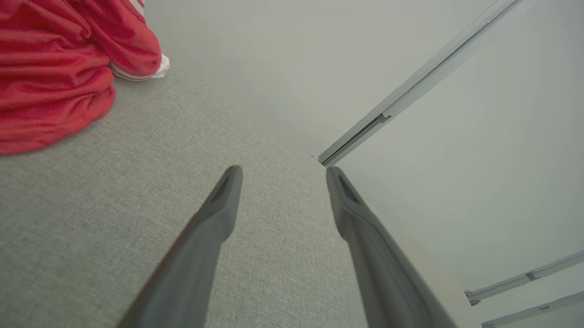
Prompt: Nearer to camera: the garment seen at (55, 78), or the surface at (431, 155)? Answer in a sentence.
Response: Of the surface at (431, 155) and the garment seen at (55, 78), the one nearer the lens is the garment seen at (55, 78).

Prompt: Which of these is closer to the viewer: the surface at (108, 295) or the surface at (269, 151)? Answer in a sentence.
Response: Of the surface at (269, 151) and the surface at (108, 295), the one nearer the lens is the surface at (108, 295).

Prompt: Work out how far the surface at (284, 172) is from the camera's viewpoint. Round it. Answer in a sentence.
Response: The surface at (284, 172) lies at roughly 34cm from the camera.

